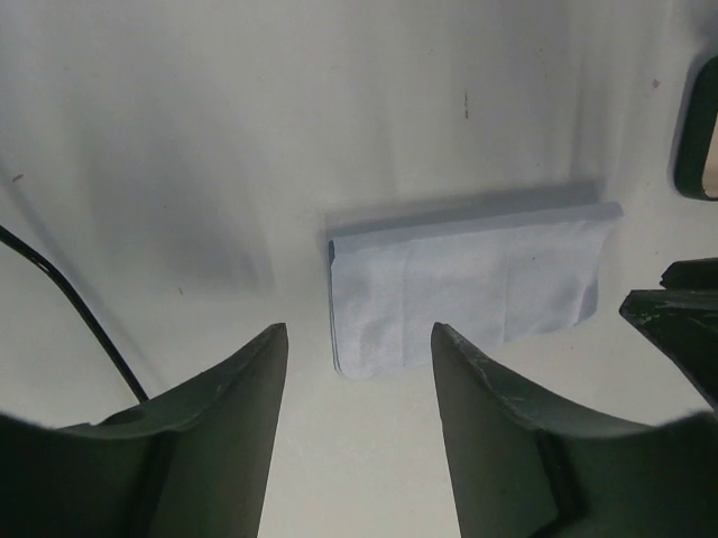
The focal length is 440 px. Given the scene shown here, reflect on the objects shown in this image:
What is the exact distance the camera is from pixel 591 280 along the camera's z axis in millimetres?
221

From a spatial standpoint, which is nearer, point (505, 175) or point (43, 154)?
point (43, 154)

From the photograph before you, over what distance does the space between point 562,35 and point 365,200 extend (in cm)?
10.8

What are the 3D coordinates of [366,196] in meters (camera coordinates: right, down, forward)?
(0.001, -0.029, 0.166)

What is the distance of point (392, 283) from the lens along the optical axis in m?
0.180

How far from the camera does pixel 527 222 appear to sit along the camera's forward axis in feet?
0.635

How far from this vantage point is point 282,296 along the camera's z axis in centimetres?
16.5

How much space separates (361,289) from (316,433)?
0.066m

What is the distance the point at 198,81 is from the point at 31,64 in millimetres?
43

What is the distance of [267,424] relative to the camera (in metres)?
0.116

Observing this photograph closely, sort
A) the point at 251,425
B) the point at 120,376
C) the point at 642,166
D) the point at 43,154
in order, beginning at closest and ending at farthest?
the point at 251,425 < the point at 43,154 < the point at 120,376 < the point at 642,166

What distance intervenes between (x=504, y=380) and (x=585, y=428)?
0.108ft

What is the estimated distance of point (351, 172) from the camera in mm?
162

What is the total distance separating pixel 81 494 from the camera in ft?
0.152

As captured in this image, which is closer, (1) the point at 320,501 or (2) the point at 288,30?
(2) the point at 288,30

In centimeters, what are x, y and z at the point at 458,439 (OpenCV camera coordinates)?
(2.4, 4.2, 10.8)

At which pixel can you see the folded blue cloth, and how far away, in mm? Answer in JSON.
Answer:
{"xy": [471, 281], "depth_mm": 194}

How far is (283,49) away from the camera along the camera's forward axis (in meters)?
0.142
